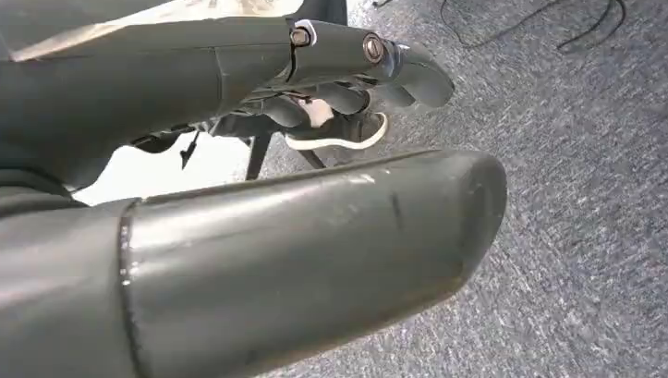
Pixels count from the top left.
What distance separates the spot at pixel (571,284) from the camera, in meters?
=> 0.498
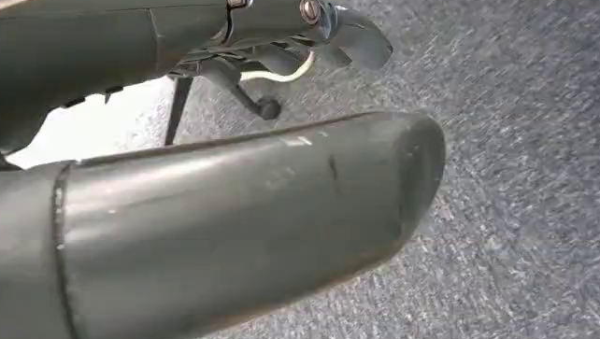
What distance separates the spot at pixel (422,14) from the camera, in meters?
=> 0.750
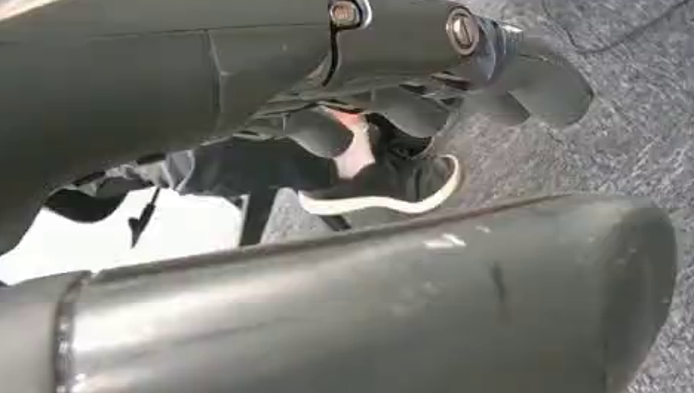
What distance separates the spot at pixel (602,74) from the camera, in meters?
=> 0.820
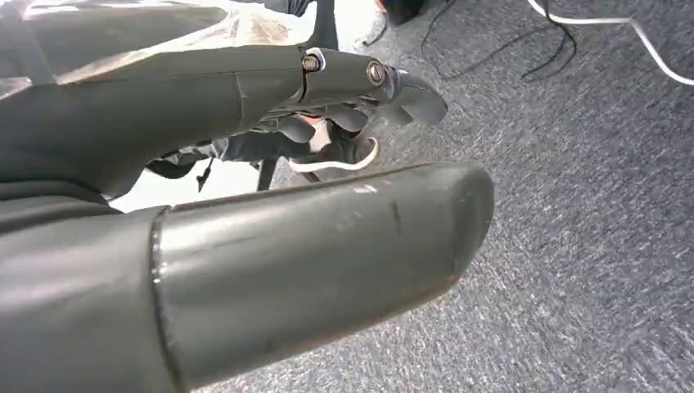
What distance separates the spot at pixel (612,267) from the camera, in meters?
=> 0.470
